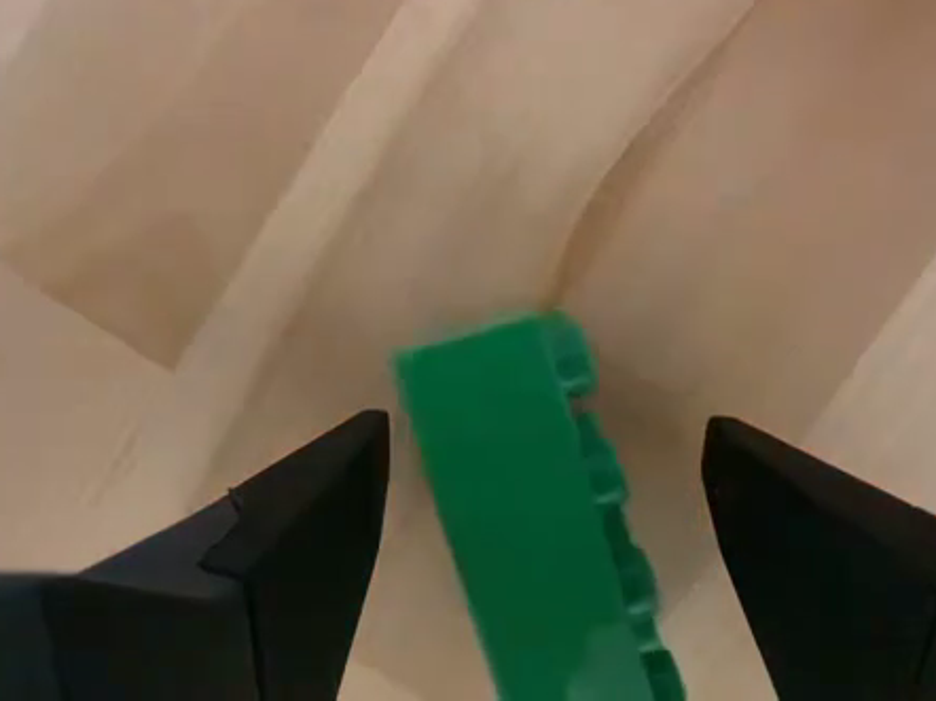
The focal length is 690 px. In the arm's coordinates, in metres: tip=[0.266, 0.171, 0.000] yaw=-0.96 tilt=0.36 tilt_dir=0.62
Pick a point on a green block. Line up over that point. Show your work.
Green block: pixel (524, 492)
Going straight down, the gripper lands at: (550, 445)
Error right in the image ≈ -0.005 m
Error up in the image ≈ -0.007 m
Image right, in the arm's axes = (cos(yaw), sin(yaw)) = (cos(-0.96), sin(-0.96)) = (0.574, -0.819)
Image up, in the arm's axes = (-sin(yaw), cos(yaw)) = (0.819, 0.574)
Move = error right × image right + error up × image up = -0.005 × (0.574, -0.819) + (-0.007) × (0.819, 0.574) = (-0.009, 0.000) m
Goal = tip + move = (0.266, 0.171) + (-0.009, 0.000) = (0.257, 0.171) m
Length of the move = √((-0.009)² + 0.000²) = 0.009 m
Lined up to begin with (within 0.02 m)? 0.009 < 0.02, so yes
